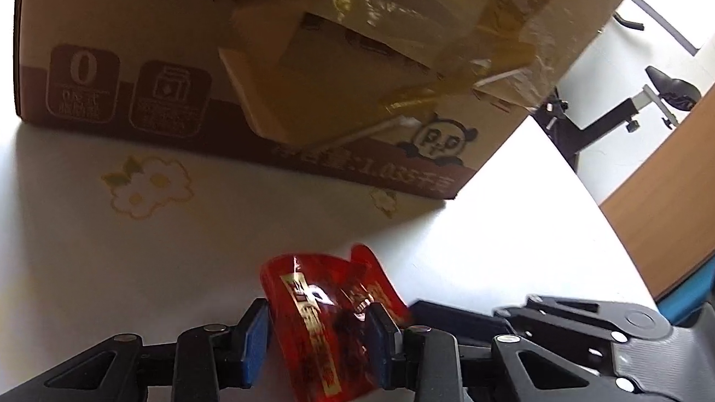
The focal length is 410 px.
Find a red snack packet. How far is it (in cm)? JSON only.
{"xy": [325, 327], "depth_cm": 14.9}
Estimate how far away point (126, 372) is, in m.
0.076
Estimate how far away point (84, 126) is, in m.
0.178
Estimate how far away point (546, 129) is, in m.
1.286
